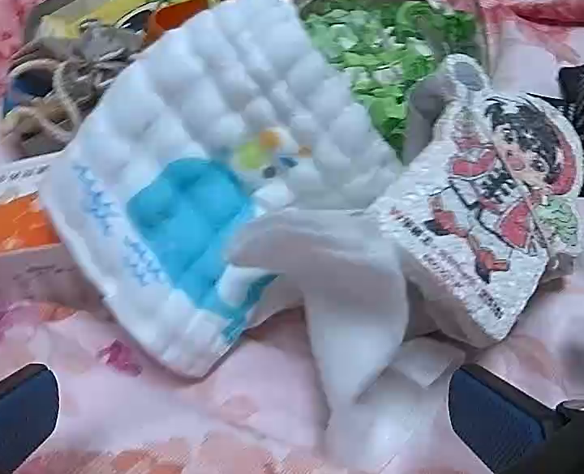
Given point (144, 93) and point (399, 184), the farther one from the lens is point (144, 93).
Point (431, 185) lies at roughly 6.6 in from the camera.
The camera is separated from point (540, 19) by 13.4 in.
